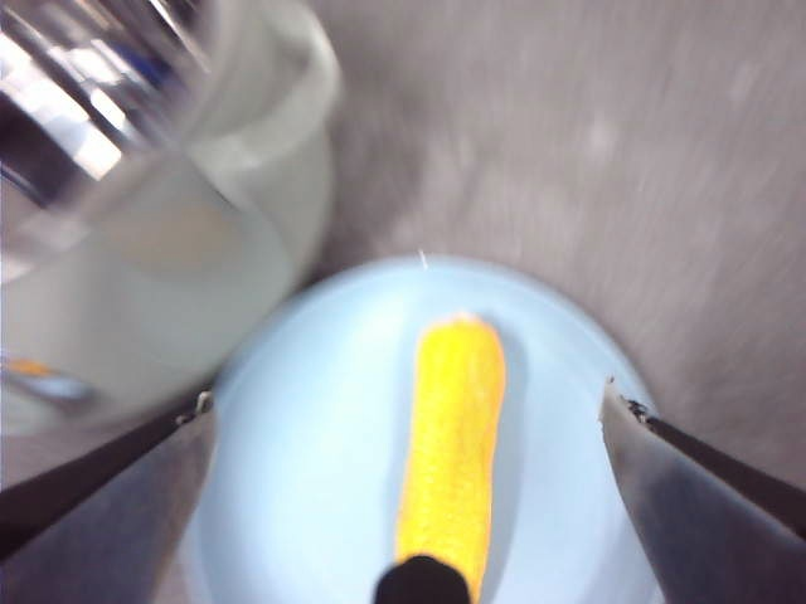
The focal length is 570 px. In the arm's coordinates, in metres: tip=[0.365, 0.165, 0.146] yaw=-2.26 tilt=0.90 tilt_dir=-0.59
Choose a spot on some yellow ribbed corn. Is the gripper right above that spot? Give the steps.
Yellow ribbed corn: pixel (446, 502)
Going straight down, the gripper lands at: (442, 495)
Error right in the image ≈ 0.001 m
Error up in the image ≈ -0.002 m
Image right, in the arm's axes = (cos(yaw), sin(yaw)) = (cos(-2.26), sin(-2.26)) = (-0.636, -0.772)
Image up, in the arm's axes = (-sin(yaw), cos(yaw)) = (0.772, -0.636)
Move = error right × image right + error up × image up = 0.001 × (-0.636, -0.772) + (-0.002) × (0.772, -0.636) = (-0.002, 0.001) m
Target = tip + move = (0.365, 0.165) + (-0.002, 0.001) = (0.363, 0.166) m
Length of the move = √((-0.002)² + 0.001²) = 0.002 m
Lined up (within 0.02 m)? 0.002 < 0.02, so yes
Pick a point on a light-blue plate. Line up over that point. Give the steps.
Light-blue plate: pixel (292, 527)
Going straight down, the gripper lands at: (442, 495)
Error right in the image ≈ -0.069 m
Error up in the image ≈ -0.006 m
Image right, in the arm's axes = (cos(yaw), sin(yaw)) = (cos(-2.26), sin(-2.26)) = (-0.636, -0.772)
Image up, in the arm's axes = (-sin(yaw), cos(yaw)) = (0.772, -0.636)
Move = error right × image right + error up × image up = -0.069 × (-0.636, -0.772) + (-0.006) × (0.772, -0.636) = (0.039, 0.057) m
Target = tip + move = (0.365, 0.165) + (0.039, 0.057) = (0.404, 0.222) m
Length of the move = √(0.039² + 0.057²) = 0.069 m
Lined up before the move (within 0.02 m)? 0.069 ≥ 0.02, so no
